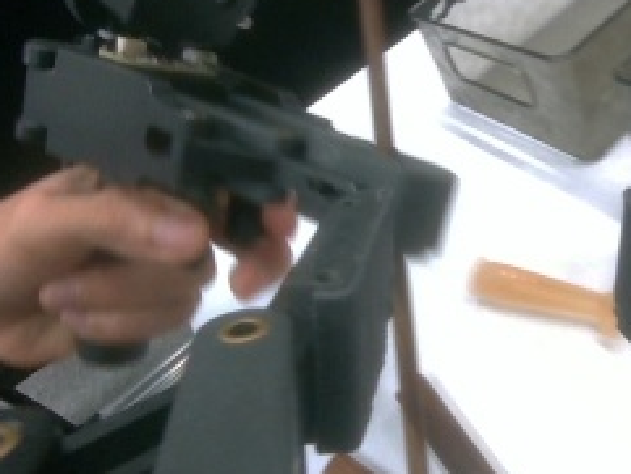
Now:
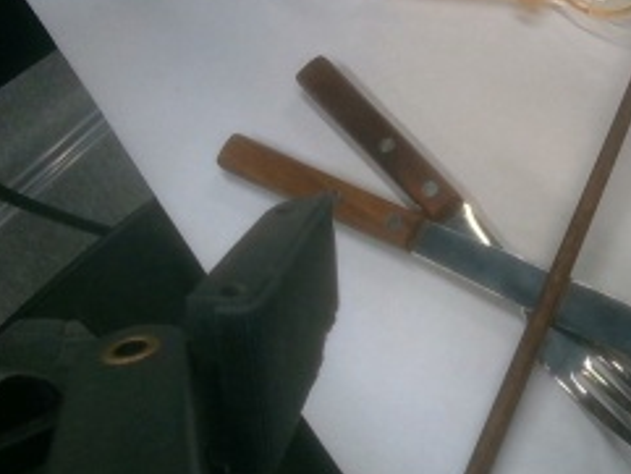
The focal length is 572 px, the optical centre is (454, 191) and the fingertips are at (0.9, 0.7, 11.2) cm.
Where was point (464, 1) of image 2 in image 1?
[549, 320]
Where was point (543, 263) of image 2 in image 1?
out of view
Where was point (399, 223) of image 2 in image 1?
out of view
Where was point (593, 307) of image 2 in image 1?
out of view
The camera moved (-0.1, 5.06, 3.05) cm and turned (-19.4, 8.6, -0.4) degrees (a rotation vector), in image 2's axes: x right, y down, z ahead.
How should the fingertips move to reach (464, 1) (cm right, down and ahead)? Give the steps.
Same point in image 1: (549, 320)
Lens distortion: small
With the camera's turn undone = (549, 320) rotated by (19.4, -8.6, 0.4) degrees = (460, 123)
Parallax in y = 123 - 1 = 122 px
Pixels from centre = 123 - 191 = -68 px
Depth = (focal length × move down - pixels from centre × move ahead) / parallax = (572 × 5.06 - (-68) × 3.05) / 122 = (2894.32 - (-207.4)) / 122 = 3101.72 / 122 = 25.4 cm
Right of the camera = (x - centre x) × depth / focal length = (464 - 454) × 25.4 / 572 = 0.4 cm
Down from the camera = (y - centre y) × depth / focal length = (1 - 191) × 25.4 / 572 = -8.4 cm
Offset = (right, down, depth) - fingertips = (0.4, -8.4, 25.4) - (0.9, 0.7, 11.2) = (-0.5, -9.1, 14.2) cm
Between the fingers? no
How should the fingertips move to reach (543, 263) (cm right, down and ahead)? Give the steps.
Same point in image 1: out of view, so can't triangulate
Depth ≈ 18.8 cm
Right of the camera = (x - centre x) × depth / focal length = (543 - 454) × 18.8 / 572 = 2.9 cm
Down from the camera = (y - centre y) × depth / focal length = (263 - 191) × 18.8 / 572 = 2.4 cm
Offset = (right, down, depth) - fingertips = (2.9, 2.4, 18.8) - (0.9, 0.7, 11.2) = (2.0, 1.7, 7.6) cm
Between the fingers? no
